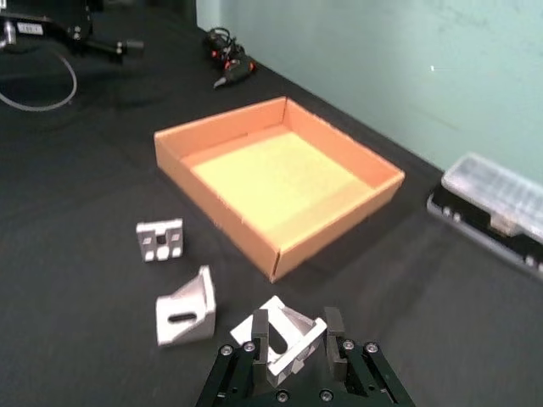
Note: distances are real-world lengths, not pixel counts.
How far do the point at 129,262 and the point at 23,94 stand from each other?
32.5 centimetres

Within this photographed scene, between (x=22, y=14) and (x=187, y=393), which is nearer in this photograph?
(x=187, y=393)

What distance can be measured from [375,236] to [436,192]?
0.101 m

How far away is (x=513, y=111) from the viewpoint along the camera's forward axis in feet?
1.994

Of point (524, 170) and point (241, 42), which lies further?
point (241, 42)

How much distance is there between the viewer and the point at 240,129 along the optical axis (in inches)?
17.36

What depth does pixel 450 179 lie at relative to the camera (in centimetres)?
37.3

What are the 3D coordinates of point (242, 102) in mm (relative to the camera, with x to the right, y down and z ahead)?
(-45, -161, 527)

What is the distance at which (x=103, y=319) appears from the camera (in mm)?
246

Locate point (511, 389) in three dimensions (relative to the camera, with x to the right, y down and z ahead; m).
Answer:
(0.187, 0.145, 0.259)

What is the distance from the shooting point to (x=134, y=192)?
346 millimetres

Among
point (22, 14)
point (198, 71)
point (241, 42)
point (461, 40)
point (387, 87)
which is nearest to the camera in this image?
point (22, 14)

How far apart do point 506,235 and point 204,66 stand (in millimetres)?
528

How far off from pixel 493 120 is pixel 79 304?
732mm

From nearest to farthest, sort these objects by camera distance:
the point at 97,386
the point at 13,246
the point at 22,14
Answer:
1. the point at 97,386
2. the point at 13,246
3. the point at 22,14

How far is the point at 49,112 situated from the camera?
1.389ft

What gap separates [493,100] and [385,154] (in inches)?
12.53

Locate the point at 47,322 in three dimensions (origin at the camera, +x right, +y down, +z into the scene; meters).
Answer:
(-0.161, 0.086, 0.239)

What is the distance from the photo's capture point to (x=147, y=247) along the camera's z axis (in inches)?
10.87

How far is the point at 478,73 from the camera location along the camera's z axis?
2.054 feet

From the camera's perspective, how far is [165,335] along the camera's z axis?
0.239m

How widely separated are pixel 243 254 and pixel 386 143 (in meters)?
0.310

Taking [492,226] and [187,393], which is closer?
[187,393]
